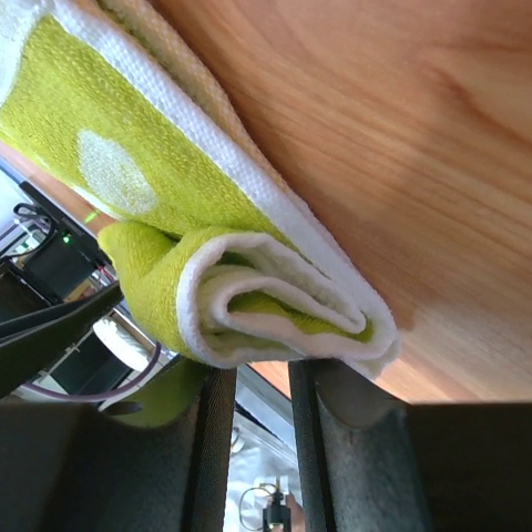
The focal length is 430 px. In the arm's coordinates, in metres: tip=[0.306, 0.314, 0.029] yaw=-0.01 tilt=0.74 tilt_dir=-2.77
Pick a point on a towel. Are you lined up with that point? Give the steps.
Towel: at (235, 277)
Going straight down, the gripper lands at: (289, 293)
Offset right in the image ≈ 0.001 m
Offset up in the image ≈ 0.056 m
Image right, in the arm's axes = (cos(yaw), sin(yaw)) = (cos(-0.01), sin(-0.01)) = (1.000, -0.010)
Image up, in the arm's axes = (-sin(yaw), cos(yaw)) = (0.010, 1.000)
Move = offset right × image right + offset up × image up = 0.001 × (1.000, -0.010) + 0.056 × (0.010, 1.000) = (0.002, 0.056) m
New position = tip + move = (0.306, 0.314) + (0.002, 0.056) = (0.308, 0.370) m
Distance to move = √(0.002² + 0.056²) = 0.056 m
Lined up (within 0.02 m)? 0.056 ≥ 0.02, so no
